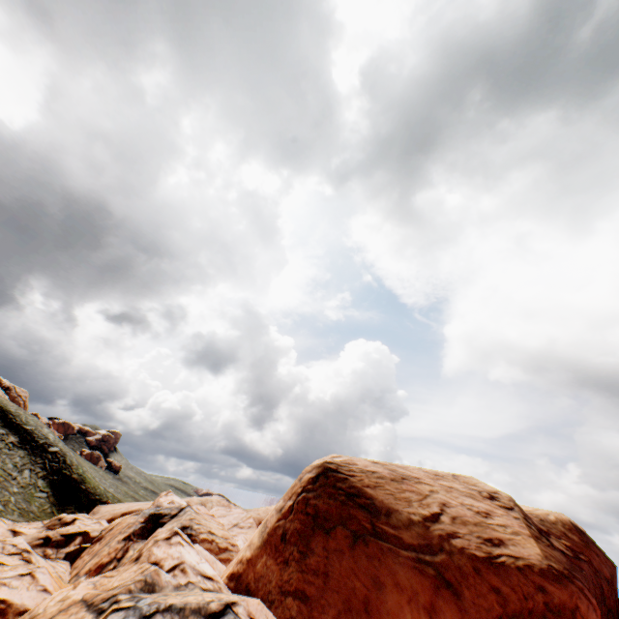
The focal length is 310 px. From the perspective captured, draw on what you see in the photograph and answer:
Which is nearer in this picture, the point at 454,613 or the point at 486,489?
the point at 454,613

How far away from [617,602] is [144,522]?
2632 cm

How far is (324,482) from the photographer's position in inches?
426

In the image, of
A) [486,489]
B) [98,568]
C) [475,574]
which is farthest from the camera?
[98,568]

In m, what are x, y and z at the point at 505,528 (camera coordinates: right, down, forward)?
(6.58, 7.36, 10.40)

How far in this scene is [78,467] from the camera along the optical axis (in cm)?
4131

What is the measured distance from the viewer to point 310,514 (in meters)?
10.1

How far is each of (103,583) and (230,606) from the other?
621cm

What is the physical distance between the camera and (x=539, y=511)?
683 inches

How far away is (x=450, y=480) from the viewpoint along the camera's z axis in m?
14.2

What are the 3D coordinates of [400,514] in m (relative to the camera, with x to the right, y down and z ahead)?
(2.90, 6.50, 9.84)

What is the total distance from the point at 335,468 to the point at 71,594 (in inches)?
365

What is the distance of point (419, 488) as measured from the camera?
37.7 feet

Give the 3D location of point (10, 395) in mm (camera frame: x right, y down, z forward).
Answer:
(-69154, 19774, 71500)

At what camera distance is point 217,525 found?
19984 millimetres

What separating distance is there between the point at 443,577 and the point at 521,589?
2.03 meters

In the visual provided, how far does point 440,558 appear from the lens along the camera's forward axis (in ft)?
28.6

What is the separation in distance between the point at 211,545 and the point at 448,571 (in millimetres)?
14824

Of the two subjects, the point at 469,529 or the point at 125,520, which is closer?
the point at 469,529

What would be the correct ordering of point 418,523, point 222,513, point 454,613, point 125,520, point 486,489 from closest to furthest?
point 454,613 → point 418,523 → point 486,489 → point 125,520 → point 222,513

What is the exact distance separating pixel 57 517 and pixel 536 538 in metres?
35.3

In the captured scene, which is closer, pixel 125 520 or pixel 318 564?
pixel 318 564

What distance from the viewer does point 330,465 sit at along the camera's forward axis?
448 inches
